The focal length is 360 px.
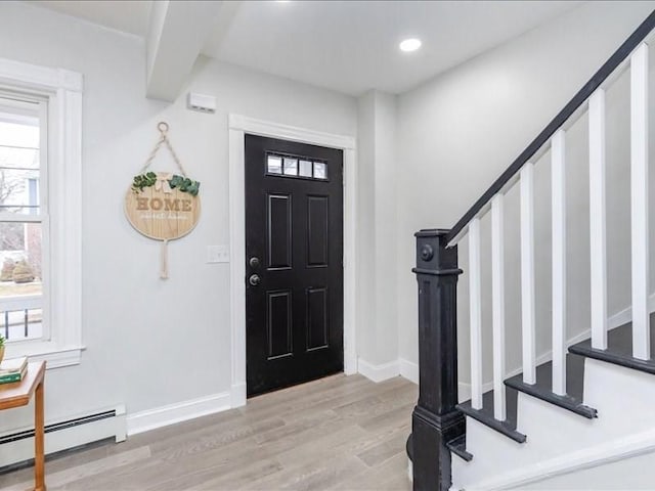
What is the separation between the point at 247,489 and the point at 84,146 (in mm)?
2111

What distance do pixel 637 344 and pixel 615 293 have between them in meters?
1.17

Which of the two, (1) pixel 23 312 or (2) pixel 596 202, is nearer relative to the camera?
(2) pixel 596 202

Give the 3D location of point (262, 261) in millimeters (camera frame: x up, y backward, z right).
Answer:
(-123, -2787, -506)

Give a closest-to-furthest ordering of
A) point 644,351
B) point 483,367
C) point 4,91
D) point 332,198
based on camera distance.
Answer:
1. point 644,351
2. point 4,91
3. point 483,367
4. point 332,198

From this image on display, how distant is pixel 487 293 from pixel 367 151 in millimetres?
1519

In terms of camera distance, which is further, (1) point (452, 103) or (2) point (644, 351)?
(1) point (452, 103)

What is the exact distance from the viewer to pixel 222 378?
2590 mm

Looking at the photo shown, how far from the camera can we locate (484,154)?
254 cm

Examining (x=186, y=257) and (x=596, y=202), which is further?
(x=186, y=257)

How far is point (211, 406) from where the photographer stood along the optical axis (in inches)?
99.5

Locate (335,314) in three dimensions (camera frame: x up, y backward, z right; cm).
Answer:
(-61, -318, 7)

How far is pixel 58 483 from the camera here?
1.81 m

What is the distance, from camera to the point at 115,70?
2221 mm

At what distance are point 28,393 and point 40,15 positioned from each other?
2.01m

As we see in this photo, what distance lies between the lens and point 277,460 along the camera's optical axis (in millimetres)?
1981

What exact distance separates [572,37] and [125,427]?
355 cm

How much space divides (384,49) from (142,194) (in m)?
1.87

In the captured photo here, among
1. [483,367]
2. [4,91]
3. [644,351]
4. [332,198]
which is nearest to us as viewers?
[644,351]

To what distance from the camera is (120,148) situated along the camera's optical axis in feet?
7.36

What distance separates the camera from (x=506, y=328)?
2387 mm

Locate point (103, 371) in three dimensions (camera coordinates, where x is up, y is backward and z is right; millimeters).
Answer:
(-776, -2199, -1373)

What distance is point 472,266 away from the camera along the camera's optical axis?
1.44 meters
